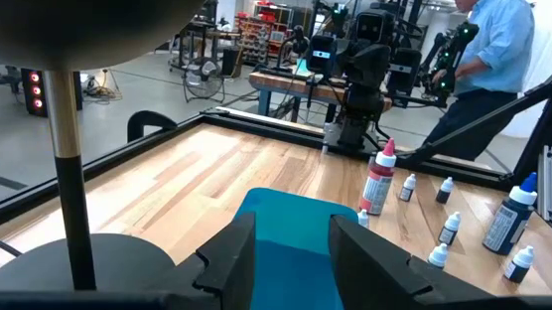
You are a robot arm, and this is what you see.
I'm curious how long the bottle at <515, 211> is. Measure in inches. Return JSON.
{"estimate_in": 4.9}

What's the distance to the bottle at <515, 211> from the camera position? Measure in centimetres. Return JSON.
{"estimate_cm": 42.7}

